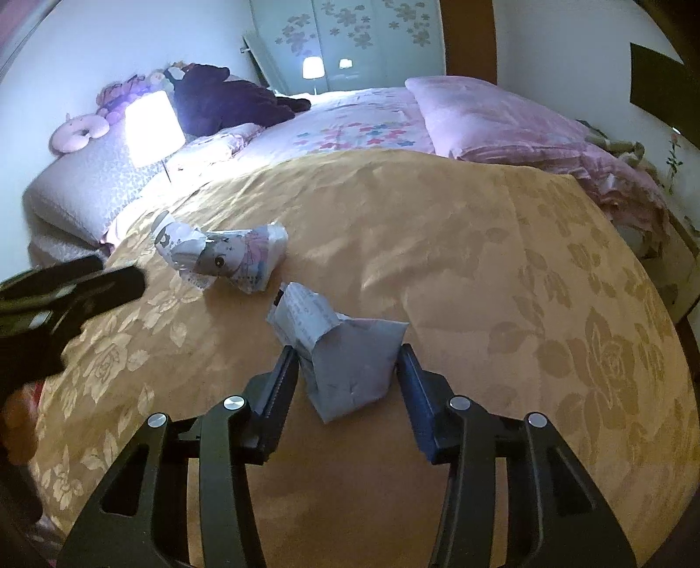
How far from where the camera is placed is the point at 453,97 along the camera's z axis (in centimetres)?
69.9

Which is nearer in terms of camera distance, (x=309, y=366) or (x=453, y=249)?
(x=309, y=366)

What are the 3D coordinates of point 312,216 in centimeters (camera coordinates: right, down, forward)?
(-3.0, -6.1, 22.4)

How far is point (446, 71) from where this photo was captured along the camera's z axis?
2313mm

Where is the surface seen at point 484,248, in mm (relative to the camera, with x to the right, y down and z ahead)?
(98, -28, 175)

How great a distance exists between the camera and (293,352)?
109 mm

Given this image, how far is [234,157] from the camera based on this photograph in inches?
33.59

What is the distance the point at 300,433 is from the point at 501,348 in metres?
0.111

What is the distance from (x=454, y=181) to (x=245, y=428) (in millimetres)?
265

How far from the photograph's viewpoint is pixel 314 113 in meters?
1.196

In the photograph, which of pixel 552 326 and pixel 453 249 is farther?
pixel 453 249

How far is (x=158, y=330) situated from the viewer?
160mm

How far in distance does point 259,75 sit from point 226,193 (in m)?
3.177

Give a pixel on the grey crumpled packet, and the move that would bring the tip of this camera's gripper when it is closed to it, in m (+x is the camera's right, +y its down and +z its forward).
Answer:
[345,350], offset (-0.002, -0.012, -0.023)

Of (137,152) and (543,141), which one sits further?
(137,152)

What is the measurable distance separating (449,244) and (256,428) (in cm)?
16.7

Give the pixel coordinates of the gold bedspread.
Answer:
[481,245]

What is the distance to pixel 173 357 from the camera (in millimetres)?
144

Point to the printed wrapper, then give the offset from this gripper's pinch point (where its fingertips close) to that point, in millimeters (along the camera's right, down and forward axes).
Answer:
(227, 258), offset (-74, -54, 23)

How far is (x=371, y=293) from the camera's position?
0.161 meters
